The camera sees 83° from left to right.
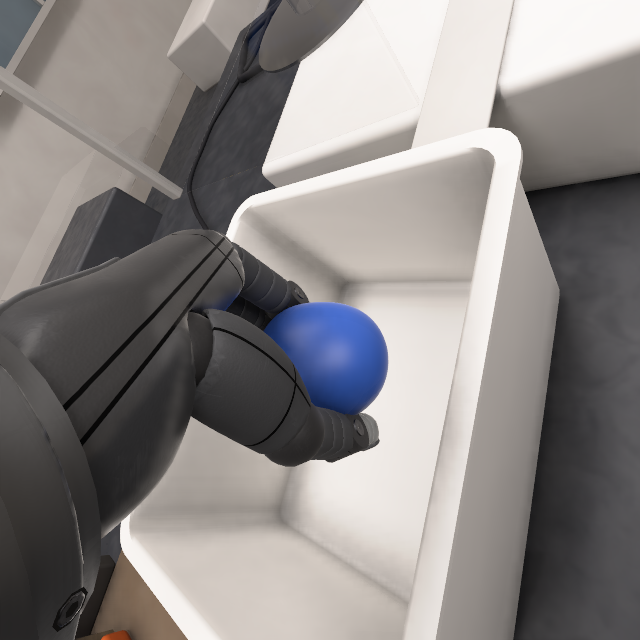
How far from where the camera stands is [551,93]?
25.4cm

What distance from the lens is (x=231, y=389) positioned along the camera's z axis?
0.251 feet

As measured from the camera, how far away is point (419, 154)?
0.22 meters

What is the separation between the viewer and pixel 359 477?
0.36 metres

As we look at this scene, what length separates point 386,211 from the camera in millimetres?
276

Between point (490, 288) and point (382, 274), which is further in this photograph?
point (382, 274)

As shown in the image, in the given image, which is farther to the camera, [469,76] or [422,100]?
[422,100]

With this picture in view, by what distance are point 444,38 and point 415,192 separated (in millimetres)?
179

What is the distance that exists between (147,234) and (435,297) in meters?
0.95

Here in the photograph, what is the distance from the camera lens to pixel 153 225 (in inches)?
41.82

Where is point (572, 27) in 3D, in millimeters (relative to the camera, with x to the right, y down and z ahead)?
(170, -197, 241)

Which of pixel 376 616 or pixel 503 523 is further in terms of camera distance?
pixel 376 616

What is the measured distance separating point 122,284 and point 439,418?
314mm

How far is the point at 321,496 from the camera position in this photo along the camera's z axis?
0.38m

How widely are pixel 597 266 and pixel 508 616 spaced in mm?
269

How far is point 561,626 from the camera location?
238mm

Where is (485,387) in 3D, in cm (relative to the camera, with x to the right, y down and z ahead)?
(7.9, 3.2, 17.2)

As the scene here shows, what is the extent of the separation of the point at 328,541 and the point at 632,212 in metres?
0.40

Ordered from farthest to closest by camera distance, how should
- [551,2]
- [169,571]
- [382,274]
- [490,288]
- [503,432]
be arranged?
[382,274] → [551,2] → [169,571] → [503,432] → [490,288]

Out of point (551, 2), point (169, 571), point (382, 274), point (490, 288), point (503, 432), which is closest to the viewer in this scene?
point (490, 288)

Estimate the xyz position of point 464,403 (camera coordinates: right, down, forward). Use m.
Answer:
(0.062, 0.036, 0.152)

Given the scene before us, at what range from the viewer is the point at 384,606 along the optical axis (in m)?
0.27

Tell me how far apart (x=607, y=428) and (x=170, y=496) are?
0.34m
